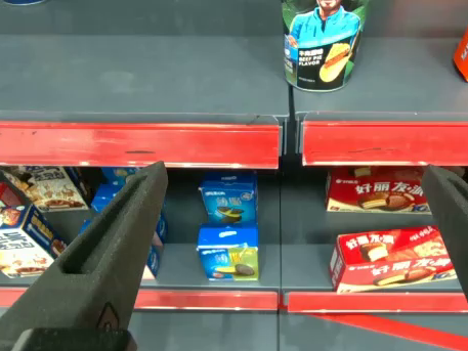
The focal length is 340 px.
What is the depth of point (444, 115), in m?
0.29
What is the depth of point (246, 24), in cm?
37.6
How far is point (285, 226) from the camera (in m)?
0.66
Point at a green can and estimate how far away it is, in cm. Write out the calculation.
Pixel: (325, 46)
Edge pixels: (284, 46), (357, 46)
Span in pixels = 357 - 284 = 73 px
Actual span ≈ 6.3 cm
Distance from the camera = focal length * actual span / span in pixels = 340 * 6.3 / 73 = 29.3 cm
